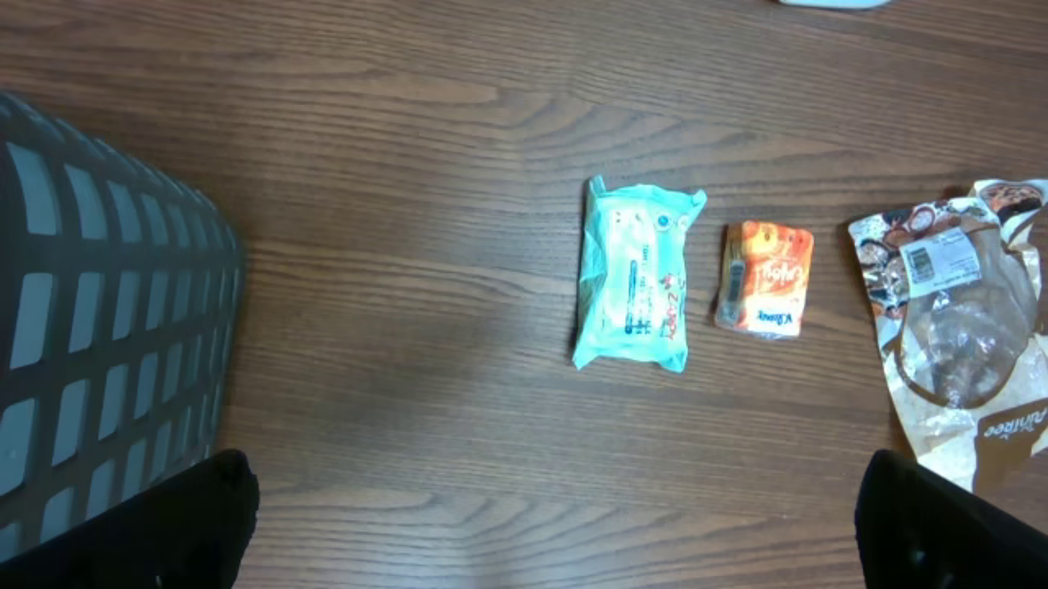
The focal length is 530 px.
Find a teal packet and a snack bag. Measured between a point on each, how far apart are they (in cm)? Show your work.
Teal packet: at (642, 215), depth ≈ 35.3 cm
Snack bag: at (765, 270), depth ≈ 35.4 cm
Offset across the image ≈ 9.0 cm
Depth offset = 35.4 - 35.3 = 0.1 cm
Total distance = √(offset across the image² + depth offset²) = √(9.0² + 0.1²) = 9.0 cm
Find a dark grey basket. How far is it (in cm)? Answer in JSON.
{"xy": [121, 262], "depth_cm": 17.9}
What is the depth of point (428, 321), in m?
0.37
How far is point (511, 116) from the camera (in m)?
0.36
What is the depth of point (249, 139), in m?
0.35
